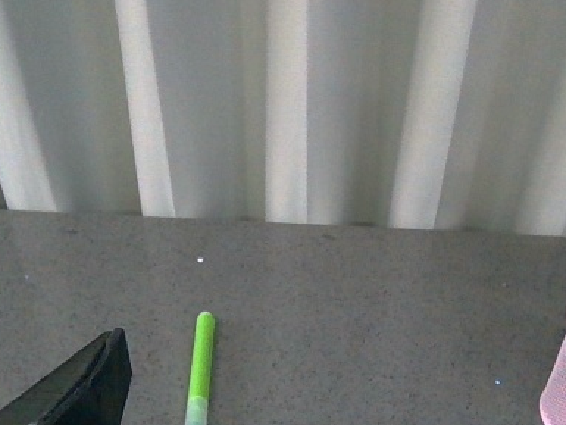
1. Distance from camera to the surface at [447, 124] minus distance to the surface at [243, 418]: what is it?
17.0 centimeters
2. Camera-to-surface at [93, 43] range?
62.7 centimeters
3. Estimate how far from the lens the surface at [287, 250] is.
63.1 centimeters
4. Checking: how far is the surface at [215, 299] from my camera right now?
55.3 centimeters
